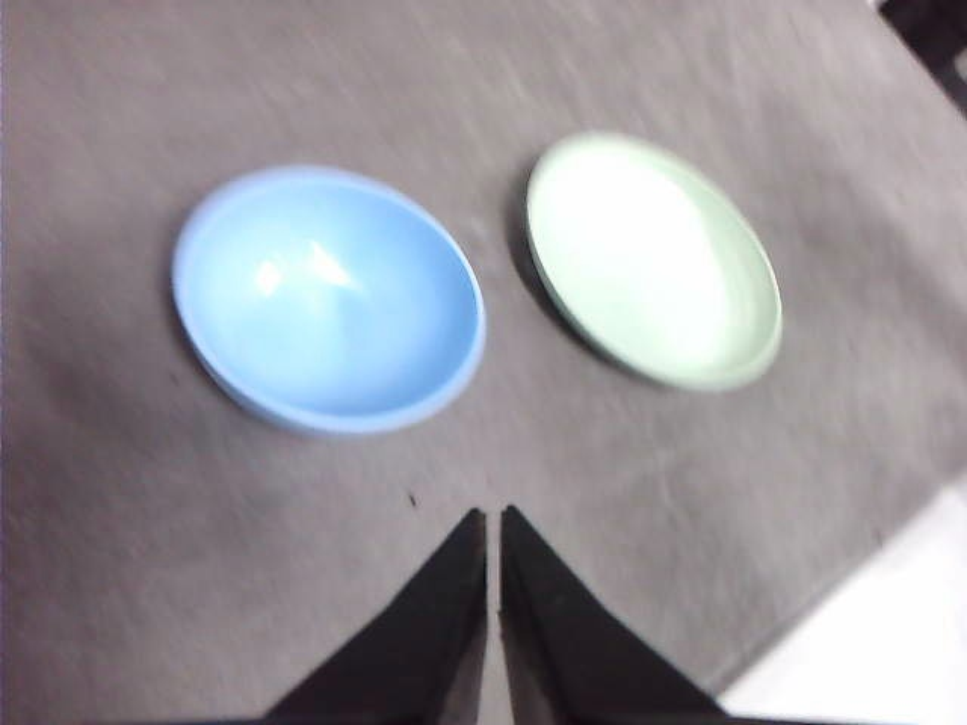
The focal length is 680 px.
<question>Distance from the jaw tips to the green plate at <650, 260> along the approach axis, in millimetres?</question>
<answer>381 millimetres.</answer>
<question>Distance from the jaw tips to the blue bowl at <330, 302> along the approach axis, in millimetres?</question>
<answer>245 millimetres.</answer>
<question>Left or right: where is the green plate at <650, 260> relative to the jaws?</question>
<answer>Right.</answer>
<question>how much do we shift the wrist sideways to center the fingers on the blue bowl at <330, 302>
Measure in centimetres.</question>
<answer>8.8 centimetres to the left.</answer>
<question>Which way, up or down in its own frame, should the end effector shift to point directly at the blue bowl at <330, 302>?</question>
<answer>Down.</answer>
